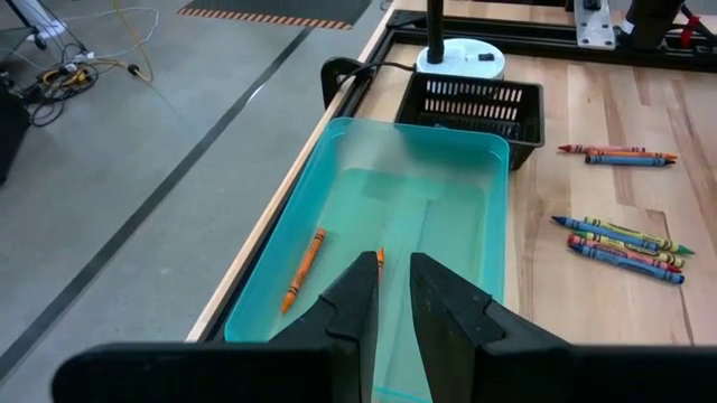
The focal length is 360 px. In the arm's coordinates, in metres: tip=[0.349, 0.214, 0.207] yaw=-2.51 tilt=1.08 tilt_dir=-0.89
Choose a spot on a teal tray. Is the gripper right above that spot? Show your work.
Teal tray: pixel (462, 179)
Going straight down, the gripper lands: below the picture
Gap right in the picture ≈ 0.081 m
Gap up in the picture ≈ 0.231 m
Picture right, in the arm's axes = (cos(yaw), sin(yaw)) = (cos(-2.51), sin(-2.51)) = (-0.807, -0.590)
Picture up, in the arm's axes = (-sin(yaw), cos(yaw)) = (0.590, -0.807)
Move = gap right × picture right + gap up × picture up = 0.081 × (-0.807, -0.590) + 0.231 × (0.590, -0.807) = (0.071, -0.234) m
Target = tip + move = (0.349, 0.214) + (0.071, -0.234) = (0.420, -0.020) m
Length of the move = √(0.071² + (-0.234)²) = 0.245 m
Lined up (within 0.02 m)? 0.245 ≥ 0.02, so no
